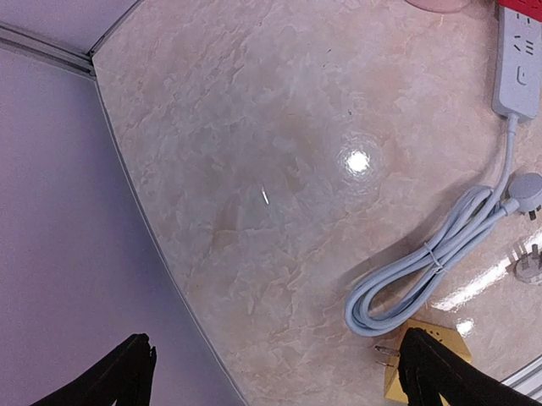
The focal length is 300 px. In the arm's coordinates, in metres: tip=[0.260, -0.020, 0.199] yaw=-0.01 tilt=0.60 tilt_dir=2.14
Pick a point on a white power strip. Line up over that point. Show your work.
White power strip: pixel (517, 95)
Spot straight below the gripper: (346, 262)
Gap right in the image ≈ 0.173 m
Gap up in the image ≈ 0.147 m
Image right, in the arm's axes = (cos(yaw), sin(yaw)) = (cos(-0.01), sin(-0.01)) = (1.000, -0.010)
Image up, in the arm's axes = (-sin(yaw), cos(yaw)) = (0.010, 1.000)
Move = gap right × image right + gap up × image up = 0.173 × (1.000, -0.010) + 0.147 × (0.010, 1.000) = (0.174, 0.145) m
New position = tip + move = (0.260, -0.020) + (0.174, 0.145) = (0.434, 0.125) m
Distance to move = √(0.174² + 0.145²) = 0.226 m
Lined up before the move (within 0.02 m)? 0.226 ≥ 0.02, so no
